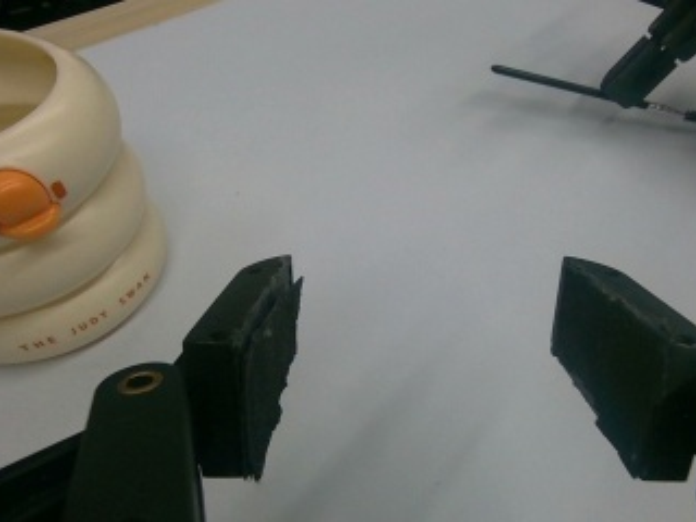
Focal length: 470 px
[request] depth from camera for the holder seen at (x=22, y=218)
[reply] 14.9 cm
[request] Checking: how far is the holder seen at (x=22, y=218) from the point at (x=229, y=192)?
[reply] 13.3 cm
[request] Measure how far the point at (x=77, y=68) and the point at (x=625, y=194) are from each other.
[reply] 29.7 cm
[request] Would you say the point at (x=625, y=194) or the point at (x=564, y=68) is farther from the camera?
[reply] The point at (x=564, y=68)
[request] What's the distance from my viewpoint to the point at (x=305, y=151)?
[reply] 30.1 cm
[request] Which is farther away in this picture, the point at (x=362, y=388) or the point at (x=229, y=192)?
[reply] The point at (x=229, y=192)
